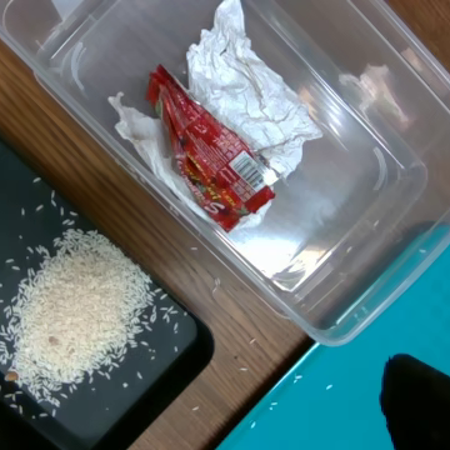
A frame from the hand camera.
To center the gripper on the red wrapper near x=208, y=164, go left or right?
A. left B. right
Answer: B. right
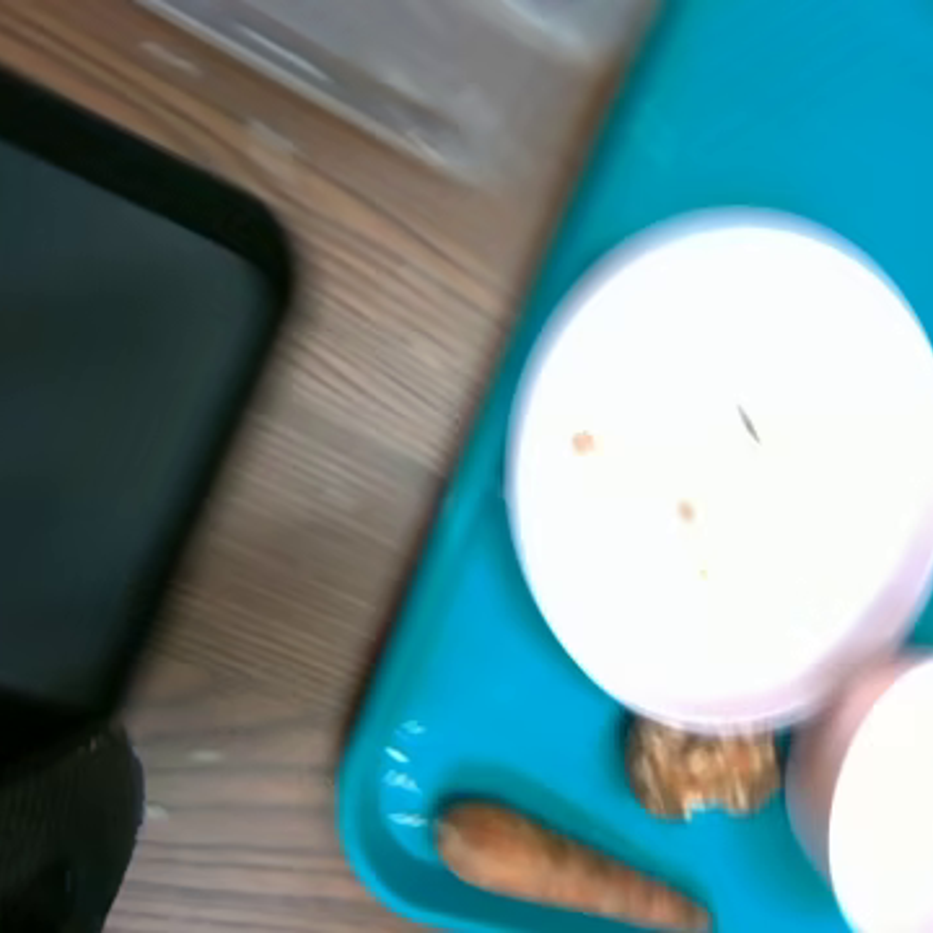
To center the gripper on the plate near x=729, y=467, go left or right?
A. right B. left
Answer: A. right
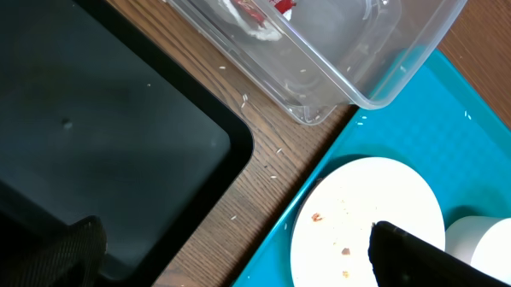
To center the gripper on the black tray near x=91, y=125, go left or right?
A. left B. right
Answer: A. left
